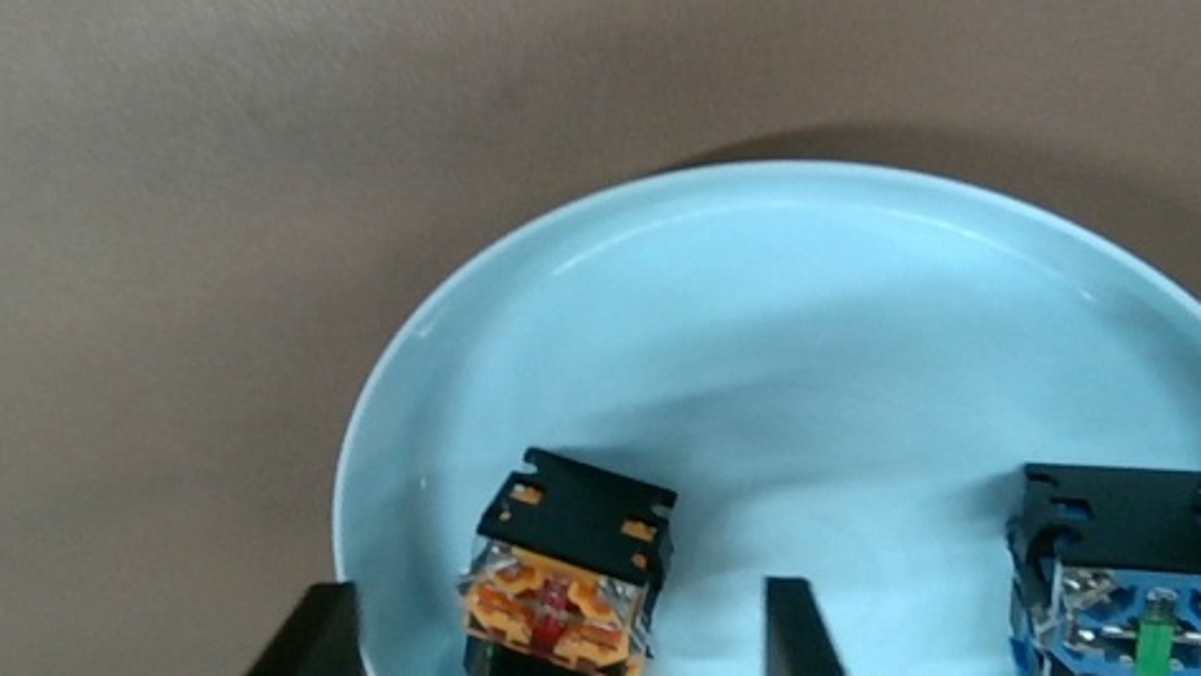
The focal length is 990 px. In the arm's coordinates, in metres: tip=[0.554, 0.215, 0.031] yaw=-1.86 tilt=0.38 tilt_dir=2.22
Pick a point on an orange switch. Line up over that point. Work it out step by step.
Orange switch: at (556, 636)
Spot straight below the gripper: (584, 570)
Offset right in the image: about -0.005 m
Offset up in the image: about -0.014 m
Image right, in the arm's axes = (cos(yaw), sin(yaw)) = (cos(-1.86), sin(-1.86)) = (-0.285, -0.958)
Image up, in the arm's axes = (-sin(yaw), cos(yaw)) = (0.958, -0.285)
Move = offset right * image right + offset up * image up = -0.005 * (-0.285, -0.958) + (-0.014) * (0.958, -0.285) = (-0.012, 0.009) m
New position = tip + move = (0.554, 0.215) + (-0.012, 0.009) = (0.542, 0.224) m
Length of the move = sqrt((-0.012)^2 + 0.009^2) = 0.015 m
Lined up to begin with (within 0.02 m)? 0.015 < 0.02, so yes
